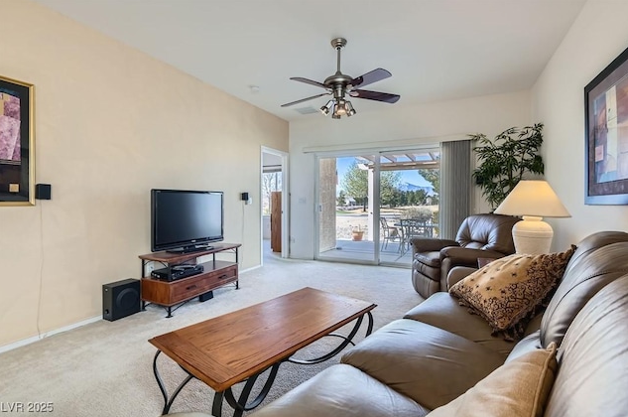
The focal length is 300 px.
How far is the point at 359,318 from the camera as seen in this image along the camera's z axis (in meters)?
2.07

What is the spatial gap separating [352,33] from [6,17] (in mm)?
2767

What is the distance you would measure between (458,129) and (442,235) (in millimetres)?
1676

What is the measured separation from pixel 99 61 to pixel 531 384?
151 inches

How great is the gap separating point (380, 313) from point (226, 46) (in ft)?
10.3

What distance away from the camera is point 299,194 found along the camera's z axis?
237 inches

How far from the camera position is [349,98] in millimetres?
4504

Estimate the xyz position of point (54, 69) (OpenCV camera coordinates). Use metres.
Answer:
(-2.22, -1.19, 2.59)

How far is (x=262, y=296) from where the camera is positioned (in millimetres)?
3630

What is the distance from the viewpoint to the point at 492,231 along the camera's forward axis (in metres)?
3.39

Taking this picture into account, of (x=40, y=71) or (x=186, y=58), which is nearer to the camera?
(x=40, y=71)

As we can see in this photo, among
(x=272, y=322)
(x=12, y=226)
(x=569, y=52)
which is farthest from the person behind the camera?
(x=569, y=52)

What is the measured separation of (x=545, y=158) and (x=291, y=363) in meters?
3.84

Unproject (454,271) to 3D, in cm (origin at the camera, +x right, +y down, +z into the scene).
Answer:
(101, 45, 218)

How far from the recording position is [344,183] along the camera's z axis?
18.9 feet

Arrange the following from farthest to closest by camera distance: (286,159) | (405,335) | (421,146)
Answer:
(286,159)
(421,146)
(405,335)

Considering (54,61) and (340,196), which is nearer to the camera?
(54,61)

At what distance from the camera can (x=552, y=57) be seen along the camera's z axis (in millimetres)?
3291

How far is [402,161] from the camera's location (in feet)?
17.1

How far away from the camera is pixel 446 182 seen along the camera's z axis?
4.74 meters

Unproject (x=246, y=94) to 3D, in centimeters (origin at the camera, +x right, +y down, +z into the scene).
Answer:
(-102, -171, 457)

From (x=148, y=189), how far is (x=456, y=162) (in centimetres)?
428

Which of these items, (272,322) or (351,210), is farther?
(351,210)
